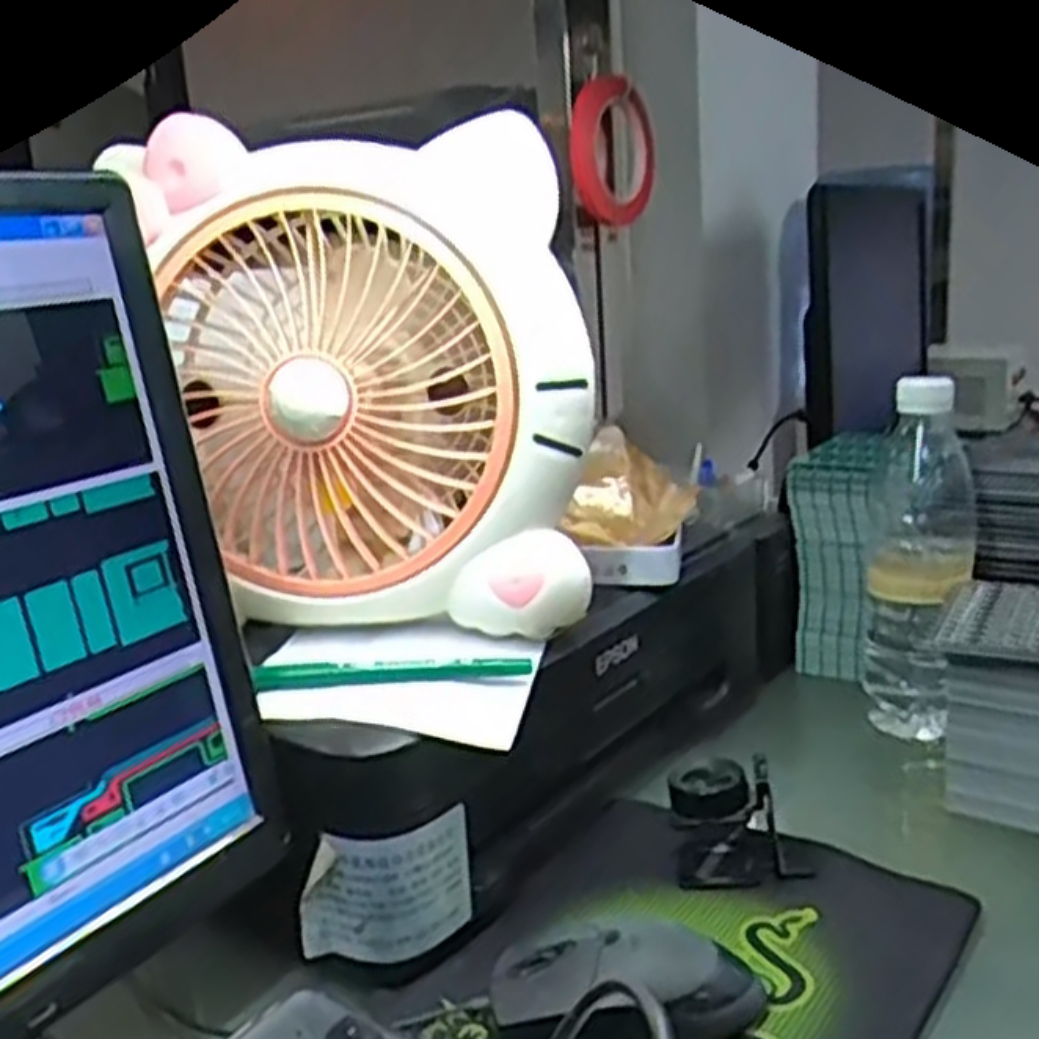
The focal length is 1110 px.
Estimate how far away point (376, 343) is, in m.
0.517
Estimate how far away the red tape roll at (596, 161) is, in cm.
89.3
